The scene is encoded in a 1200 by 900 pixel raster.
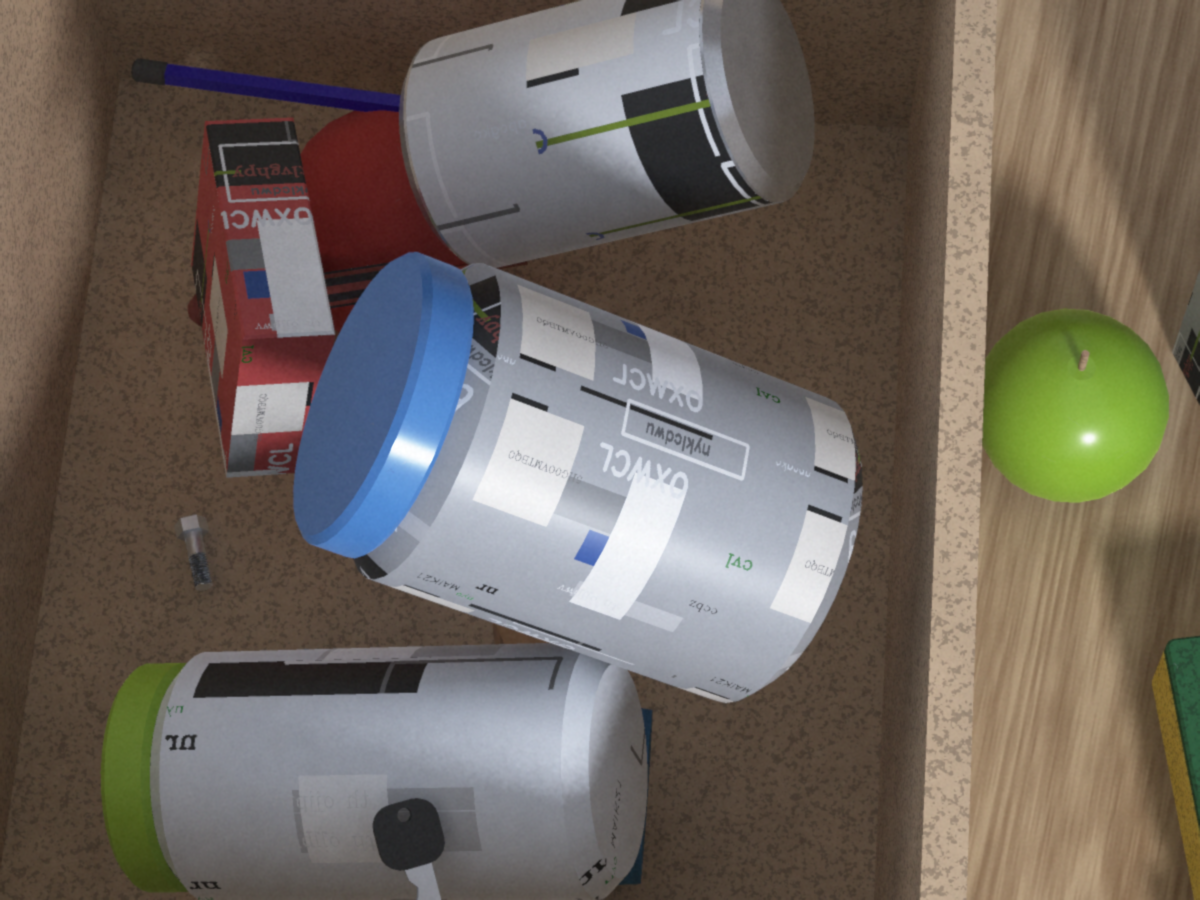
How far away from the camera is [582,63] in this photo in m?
1.037

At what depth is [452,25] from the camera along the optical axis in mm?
1172

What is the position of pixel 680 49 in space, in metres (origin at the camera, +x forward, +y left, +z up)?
(1.022, -0.024, 0.118)

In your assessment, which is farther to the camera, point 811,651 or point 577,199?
point 811,651

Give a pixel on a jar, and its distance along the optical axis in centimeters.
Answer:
(578, 477), 90.1 centimeters

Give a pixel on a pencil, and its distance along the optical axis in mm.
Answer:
[262, 86], 1144 mm

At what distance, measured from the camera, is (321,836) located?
0.963 metres

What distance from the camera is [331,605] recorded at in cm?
114.1

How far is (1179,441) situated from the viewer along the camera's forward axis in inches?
45.95

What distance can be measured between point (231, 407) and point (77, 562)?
12.2 centimetres

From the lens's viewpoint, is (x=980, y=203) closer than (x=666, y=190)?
Yes

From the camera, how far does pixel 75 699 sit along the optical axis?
1.129 meters

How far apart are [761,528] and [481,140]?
7.49 inches

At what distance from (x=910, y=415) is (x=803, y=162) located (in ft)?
0.279

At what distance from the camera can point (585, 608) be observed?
92.0 cm

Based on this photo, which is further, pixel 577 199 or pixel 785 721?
pixel 785 721

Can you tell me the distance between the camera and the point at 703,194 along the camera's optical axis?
1.039 meters

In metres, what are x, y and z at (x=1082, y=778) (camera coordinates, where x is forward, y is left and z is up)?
(1.119, -0.155, -0.106)

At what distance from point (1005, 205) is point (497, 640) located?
0.240 metres
